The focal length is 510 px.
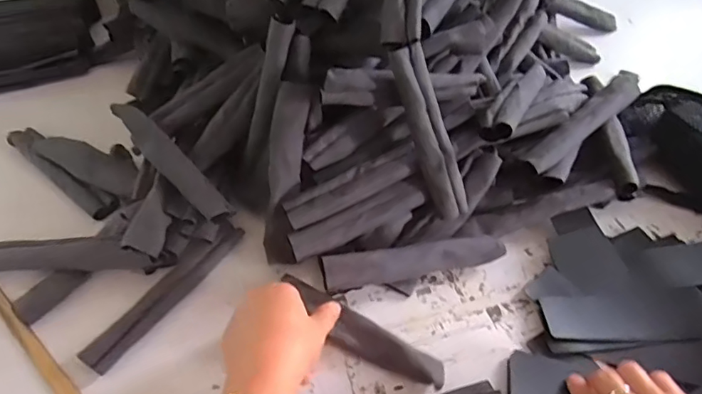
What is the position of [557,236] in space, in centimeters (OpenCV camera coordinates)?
(22.1, 4.2, 54.2)

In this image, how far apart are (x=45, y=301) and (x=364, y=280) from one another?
307mm

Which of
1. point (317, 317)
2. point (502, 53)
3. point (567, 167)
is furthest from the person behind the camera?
point (502, 53)

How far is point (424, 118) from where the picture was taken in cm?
47.0

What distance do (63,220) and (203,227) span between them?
0.165 m

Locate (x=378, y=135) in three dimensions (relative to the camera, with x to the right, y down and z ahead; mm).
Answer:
(29, -64, 529)

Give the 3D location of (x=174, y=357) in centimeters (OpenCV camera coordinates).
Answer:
(-16.3, 14.7, 46.5)

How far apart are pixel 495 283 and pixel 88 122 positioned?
21.28 inches

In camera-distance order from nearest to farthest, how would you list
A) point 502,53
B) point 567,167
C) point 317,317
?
point 317,317 → point 567,167 → point 502,53

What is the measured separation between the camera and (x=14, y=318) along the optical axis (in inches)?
19.25

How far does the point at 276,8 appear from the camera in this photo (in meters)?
0.477

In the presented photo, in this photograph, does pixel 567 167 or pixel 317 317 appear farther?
pixel 567 167

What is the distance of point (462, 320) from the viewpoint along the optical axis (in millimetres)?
495

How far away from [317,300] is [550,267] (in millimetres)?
241

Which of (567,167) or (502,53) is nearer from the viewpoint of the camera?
(567,167)

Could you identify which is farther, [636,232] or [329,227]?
[636,232]

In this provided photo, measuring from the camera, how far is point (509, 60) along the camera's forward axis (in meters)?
0.637

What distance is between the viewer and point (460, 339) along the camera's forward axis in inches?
19.05

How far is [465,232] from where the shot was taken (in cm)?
54.8

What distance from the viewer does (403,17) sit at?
1.445 feet

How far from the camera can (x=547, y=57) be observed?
731mm

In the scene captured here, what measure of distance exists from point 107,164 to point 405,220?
1.141 ft

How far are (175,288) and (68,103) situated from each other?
1.183ft
